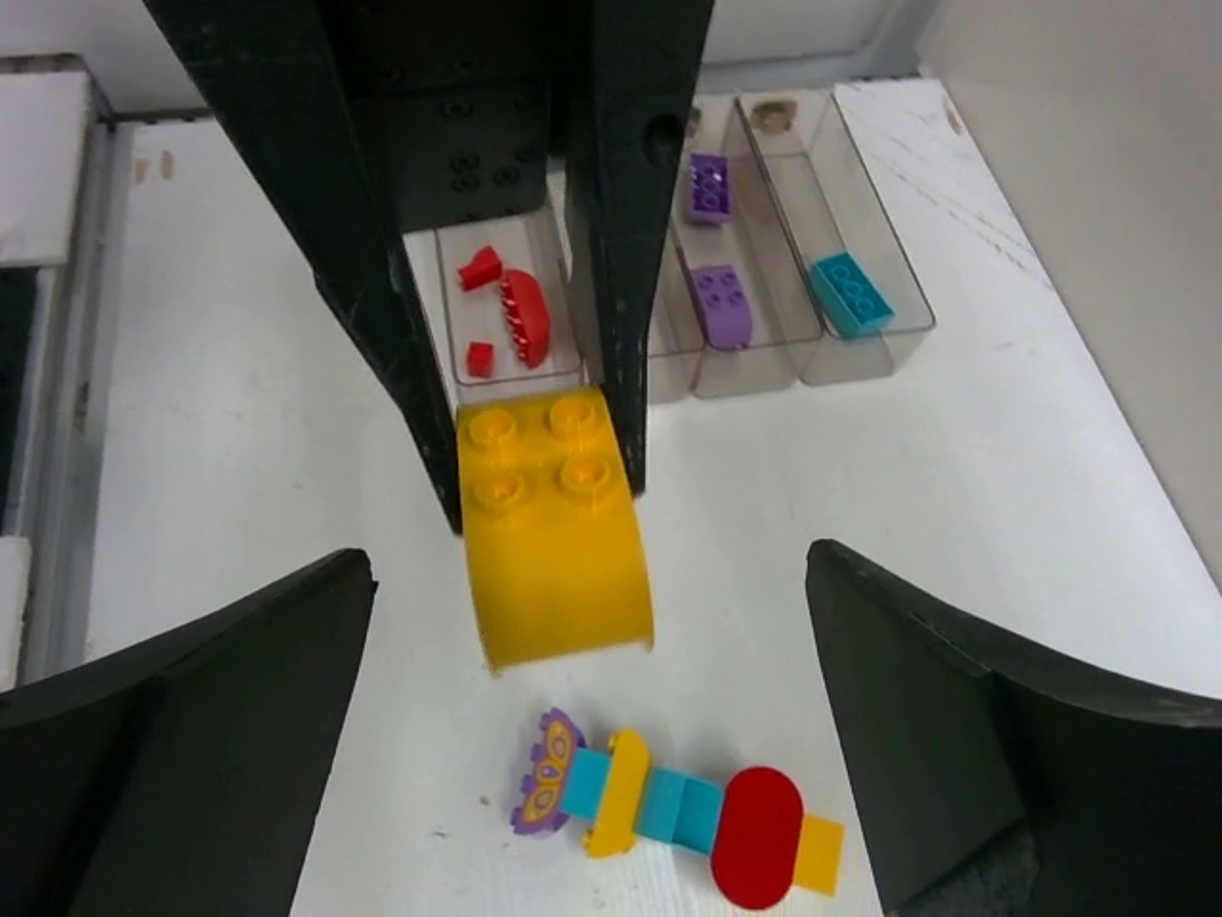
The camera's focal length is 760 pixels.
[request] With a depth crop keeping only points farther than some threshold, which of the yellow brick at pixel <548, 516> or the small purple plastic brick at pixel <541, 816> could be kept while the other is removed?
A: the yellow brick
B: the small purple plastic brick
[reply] B: the small purple plastic brick
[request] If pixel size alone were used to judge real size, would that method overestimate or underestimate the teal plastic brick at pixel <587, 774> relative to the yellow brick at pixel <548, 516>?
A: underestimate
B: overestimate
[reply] A: underestimate
